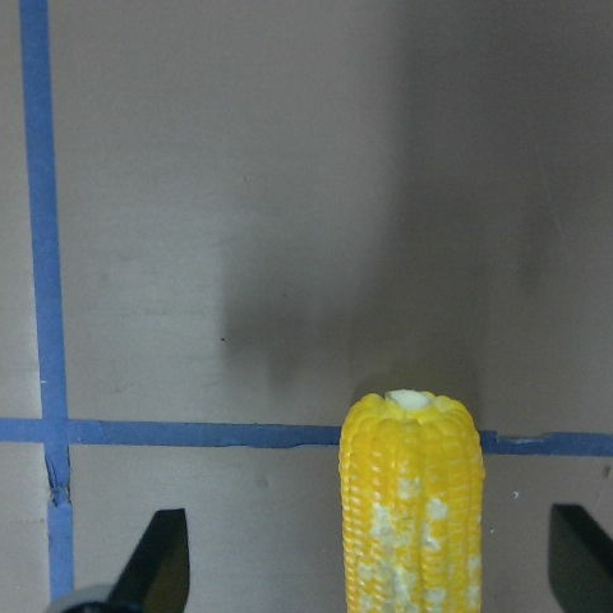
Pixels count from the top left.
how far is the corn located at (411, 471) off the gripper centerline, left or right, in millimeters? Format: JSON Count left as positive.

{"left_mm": -18}

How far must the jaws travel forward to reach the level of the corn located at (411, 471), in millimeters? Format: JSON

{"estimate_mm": 30}

